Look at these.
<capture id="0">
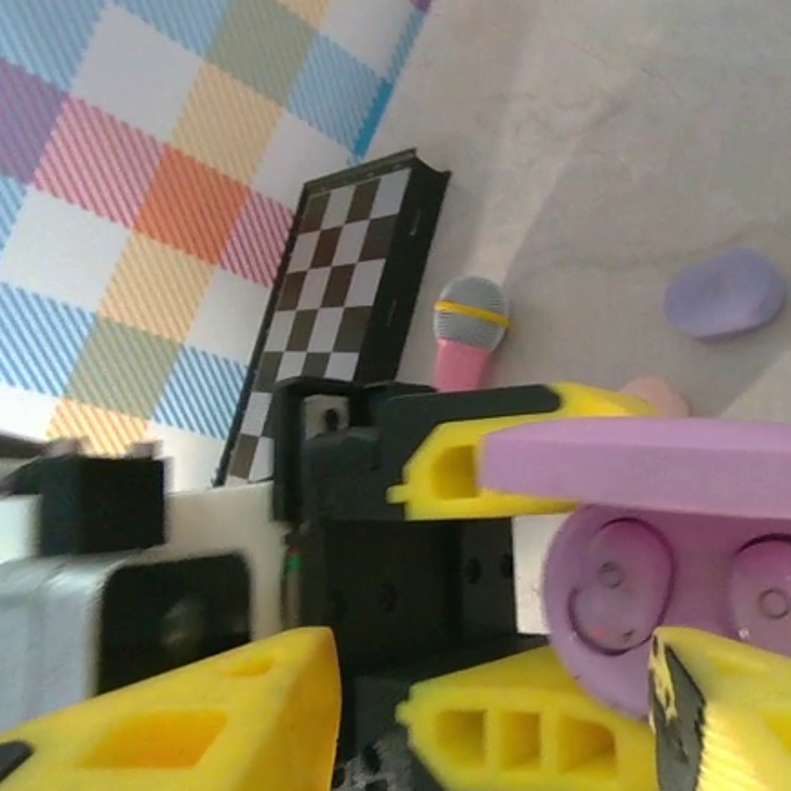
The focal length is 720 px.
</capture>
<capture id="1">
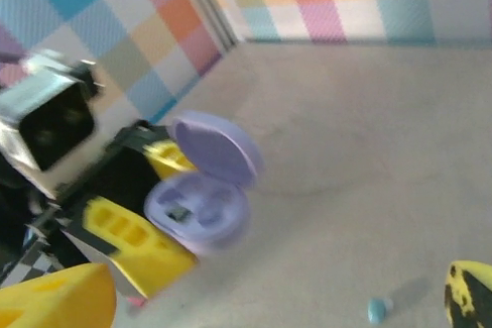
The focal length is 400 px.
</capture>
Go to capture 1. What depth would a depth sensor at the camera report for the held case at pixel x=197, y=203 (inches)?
7.9 inches
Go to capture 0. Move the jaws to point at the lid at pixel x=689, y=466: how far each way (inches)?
right 0.9 inches, then up 1.1 inches
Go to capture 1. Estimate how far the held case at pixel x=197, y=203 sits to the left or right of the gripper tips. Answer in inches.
left 1.6 inches
